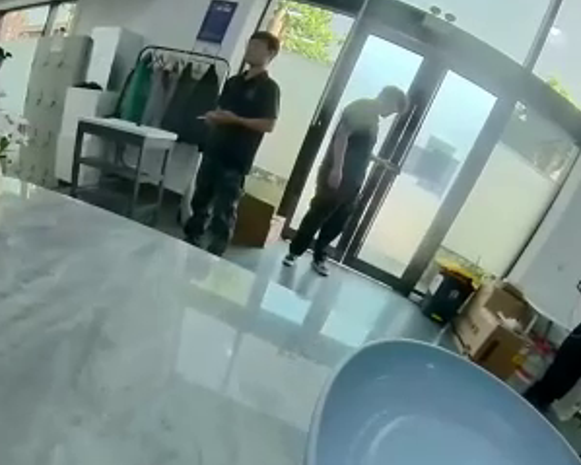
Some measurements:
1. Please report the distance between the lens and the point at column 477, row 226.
2.9 metres
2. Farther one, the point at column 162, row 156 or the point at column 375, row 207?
the point at column 375, row 207
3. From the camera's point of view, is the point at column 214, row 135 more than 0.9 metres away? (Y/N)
Y
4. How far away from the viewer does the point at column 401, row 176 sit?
3.0 metres
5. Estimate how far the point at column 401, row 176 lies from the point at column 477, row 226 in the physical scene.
1.0 metres
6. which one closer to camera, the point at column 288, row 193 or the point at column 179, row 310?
the point at column 179, row 310
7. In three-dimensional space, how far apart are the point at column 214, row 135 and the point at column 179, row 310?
1.8 metres
